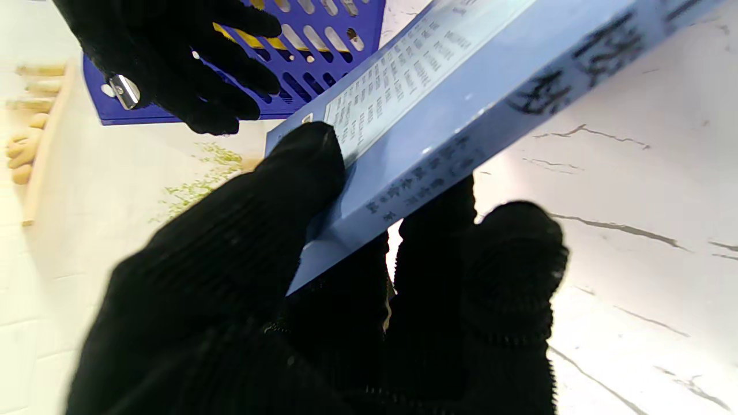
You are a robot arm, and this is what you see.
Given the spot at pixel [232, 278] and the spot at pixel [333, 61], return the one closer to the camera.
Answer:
the spot at pixel [232, 278]
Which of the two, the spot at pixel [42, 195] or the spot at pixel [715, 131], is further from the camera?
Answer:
the spot at pixel [42, 195]
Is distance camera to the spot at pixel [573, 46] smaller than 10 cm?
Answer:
yes
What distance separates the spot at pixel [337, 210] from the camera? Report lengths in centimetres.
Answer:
about 9.7 cm
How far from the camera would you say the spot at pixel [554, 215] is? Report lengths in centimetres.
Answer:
about 18.9 cm
